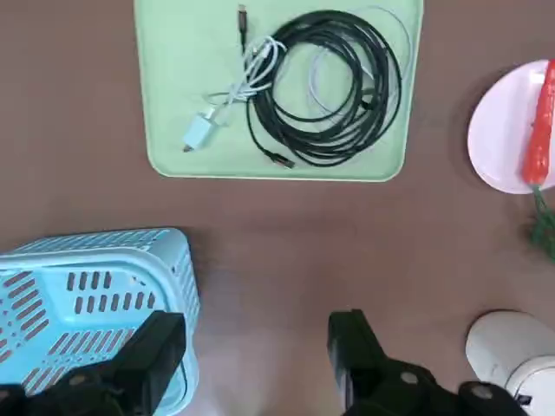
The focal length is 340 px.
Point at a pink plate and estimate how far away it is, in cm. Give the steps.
Position in the image: (499, 130)
Endpoints: (496, 188), (511, 72)
Span in pixels = √((511 − 496)² + (188 − 72)²) = 117 px
Real span ≈ 16.3 cm
Distance = focal length × real span / span in pixels = 340 × 16.3 / 117 = 47.4 cm
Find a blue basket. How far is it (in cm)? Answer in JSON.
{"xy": [78, 294], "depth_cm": 57.9}
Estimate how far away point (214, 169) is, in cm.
51.0
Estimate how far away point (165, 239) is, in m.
0.485
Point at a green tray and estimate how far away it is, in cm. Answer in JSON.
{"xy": [187, 39], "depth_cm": 45.7}
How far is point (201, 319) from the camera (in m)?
0.592
